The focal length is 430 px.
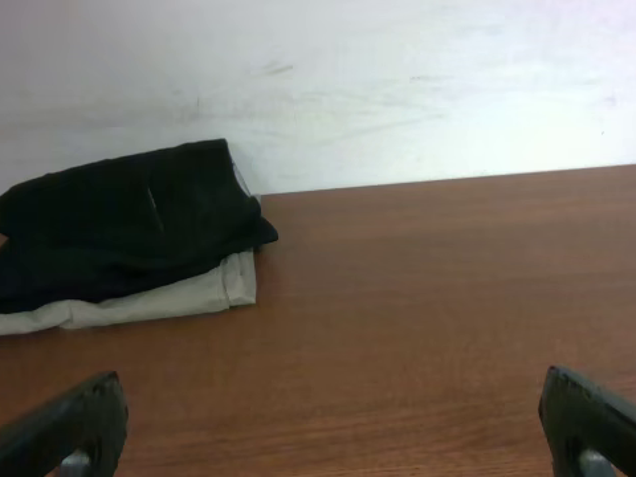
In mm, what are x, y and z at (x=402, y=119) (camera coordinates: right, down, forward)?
(116, -163, 587)

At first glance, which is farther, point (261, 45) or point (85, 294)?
point (261, 45)

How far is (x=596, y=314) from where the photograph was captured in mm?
351

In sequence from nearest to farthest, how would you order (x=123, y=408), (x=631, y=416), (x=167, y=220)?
1. (x=631, y=416)
2. (x=123, y=408)
3. (x=167, y=220)

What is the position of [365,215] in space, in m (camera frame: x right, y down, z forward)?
(0.061, -0.030, 0.549)

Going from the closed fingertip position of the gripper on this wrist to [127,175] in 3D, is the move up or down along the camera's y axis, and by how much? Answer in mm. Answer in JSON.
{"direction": "up", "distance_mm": 104}

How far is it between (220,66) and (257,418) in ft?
1.427

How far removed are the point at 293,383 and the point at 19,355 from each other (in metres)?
0.242

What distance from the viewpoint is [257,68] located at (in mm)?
554

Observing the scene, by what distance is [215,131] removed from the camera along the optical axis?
1.947ft

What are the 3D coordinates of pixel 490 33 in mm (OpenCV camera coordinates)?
(220, -260, 534)

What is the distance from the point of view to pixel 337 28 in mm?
532

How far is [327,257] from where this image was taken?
47.0 cm

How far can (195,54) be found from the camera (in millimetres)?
546

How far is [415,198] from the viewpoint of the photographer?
58.4cm

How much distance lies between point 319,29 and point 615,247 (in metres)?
0.422

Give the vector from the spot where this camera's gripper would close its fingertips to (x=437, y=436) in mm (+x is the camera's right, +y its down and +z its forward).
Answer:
(73, 93, 175)

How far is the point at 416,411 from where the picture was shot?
0.288m

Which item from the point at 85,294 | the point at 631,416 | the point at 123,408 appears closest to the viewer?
the point at 631,416

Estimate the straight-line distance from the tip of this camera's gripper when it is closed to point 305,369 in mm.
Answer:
245

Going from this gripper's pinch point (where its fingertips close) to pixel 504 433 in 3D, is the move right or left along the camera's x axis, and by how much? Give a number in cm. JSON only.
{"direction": "right", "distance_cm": 11.5}

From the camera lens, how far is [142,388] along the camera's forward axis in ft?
1.080

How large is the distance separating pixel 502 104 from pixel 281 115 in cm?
30.3

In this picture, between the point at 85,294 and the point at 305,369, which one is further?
the point at 85,294

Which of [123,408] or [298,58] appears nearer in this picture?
[123,408]

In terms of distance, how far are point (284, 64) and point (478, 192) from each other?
30.9 cm

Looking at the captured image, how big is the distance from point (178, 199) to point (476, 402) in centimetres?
35.0
